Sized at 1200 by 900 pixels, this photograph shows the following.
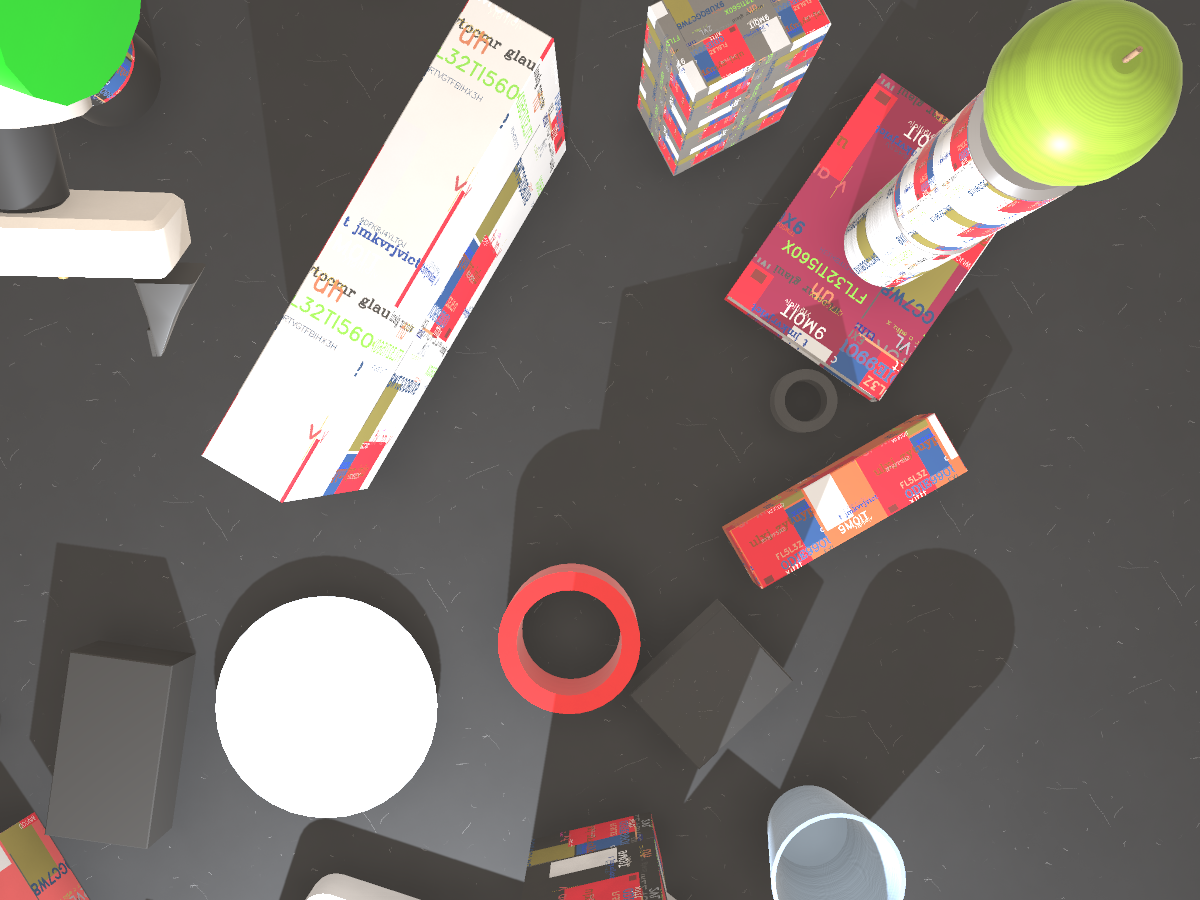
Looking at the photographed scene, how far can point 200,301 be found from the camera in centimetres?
71.0

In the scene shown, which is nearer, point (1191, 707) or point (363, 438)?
point (363, 438)

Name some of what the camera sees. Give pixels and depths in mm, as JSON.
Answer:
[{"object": "box", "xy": [401, 265], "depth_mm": 518}, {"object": "plate", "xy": [326, 707], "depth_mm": 706}]

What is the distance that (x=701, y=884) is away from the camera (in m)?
0.710

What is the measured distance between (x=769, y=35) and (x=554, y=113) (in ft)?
0.489

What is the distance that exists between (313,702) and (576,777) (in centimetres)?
21.1

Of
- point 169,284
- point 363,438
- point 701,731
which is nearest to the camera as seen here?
point 169,284

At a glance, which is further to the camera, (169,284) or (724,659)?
(724,659)

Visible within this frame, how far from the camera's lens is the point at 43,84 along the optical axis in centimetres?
41.5

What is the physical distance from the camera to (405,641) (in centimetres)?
69.5

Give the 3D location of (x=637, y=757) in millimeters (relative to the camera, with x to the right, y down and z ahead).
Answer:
(29, 238, 710)

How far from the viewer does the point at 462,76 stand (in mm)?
518

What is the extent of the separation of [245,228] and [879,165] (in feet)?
1.598

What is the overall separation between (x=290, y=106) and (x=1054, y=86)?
1.814ft

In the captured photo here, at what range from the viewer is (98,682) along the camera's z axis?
670mm

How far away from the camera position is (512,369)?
710 millimetres

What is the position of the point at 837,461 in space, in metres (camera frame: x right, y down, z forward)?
(0.182, 0.009, 0.704)

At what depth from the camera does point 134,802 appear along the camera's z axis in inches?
26.37
